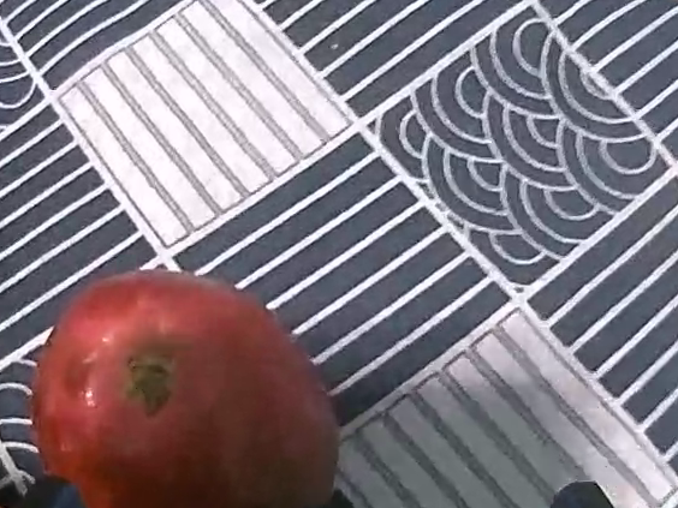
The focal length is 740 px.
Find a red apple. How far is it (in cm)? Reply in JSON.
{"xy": [183, 411], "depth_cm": 14.3}
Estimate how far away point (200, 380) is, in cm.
14.5
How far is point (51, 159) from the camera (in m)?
0.232
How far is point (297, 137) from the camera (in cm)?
23.0
